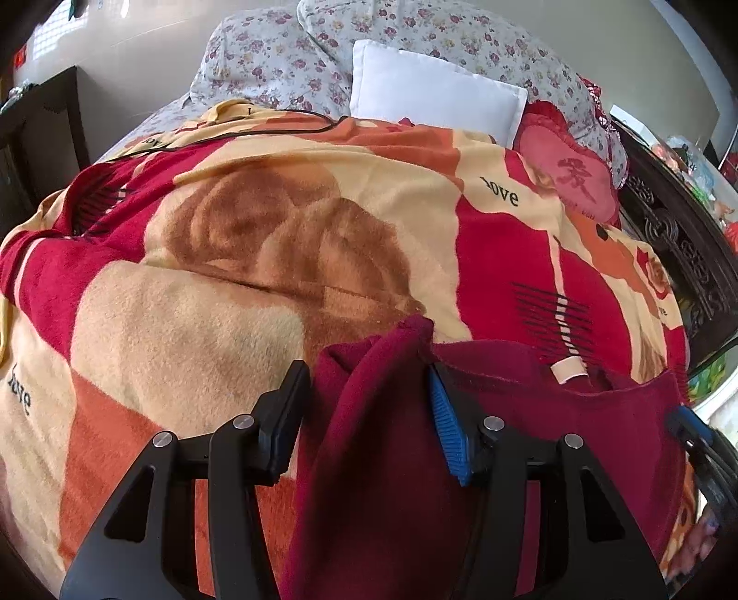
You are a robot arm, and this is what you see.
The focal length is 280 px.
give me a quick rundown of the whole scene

A black two-jaw gripper is at a piece of maroon fabric over a bed covered with a red, orange and cream blanket. Pillows and a red cushion sit at the far end, with a carved dark wood panel on the right that has assorted items on top. The wall behind is plain and pale.

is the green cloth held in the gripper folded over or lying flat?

The cloth at the gripper is maroon, not green, and it's bunched up and folded over.

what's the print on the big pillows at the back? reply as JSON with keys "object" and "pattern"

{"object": "big pillows at the back", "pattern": "small floral print on a pale background"}

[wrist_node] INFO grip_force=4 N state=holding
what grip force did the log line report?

4 N

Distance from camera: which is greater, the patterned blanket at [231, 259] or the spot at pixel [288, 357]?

patterned blanket at [231, 259]

